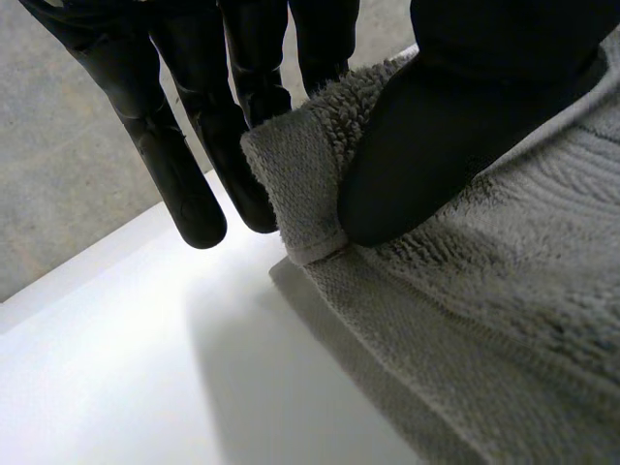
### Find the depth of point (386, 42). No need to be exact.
I'd say 60 centimetres.

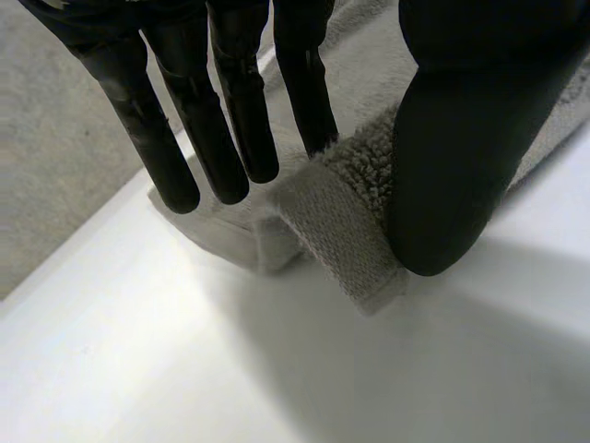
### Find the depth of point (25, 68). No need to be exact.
I'd say 54 centimetres.

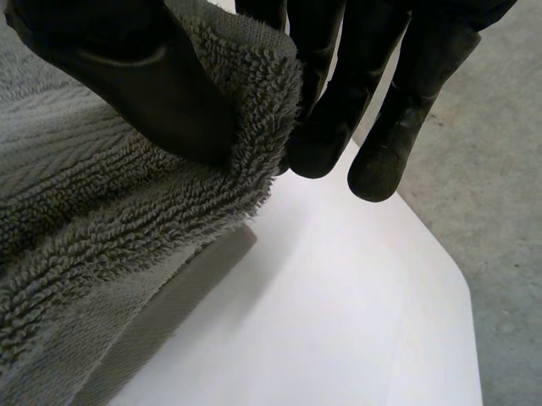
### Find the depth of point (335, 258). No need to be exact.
I'd say 28 centimetres.

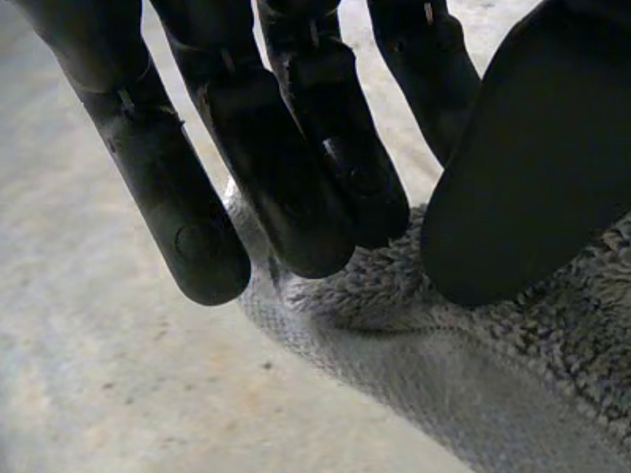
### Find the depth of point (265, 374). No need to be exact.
I'd say 63 centimetres.

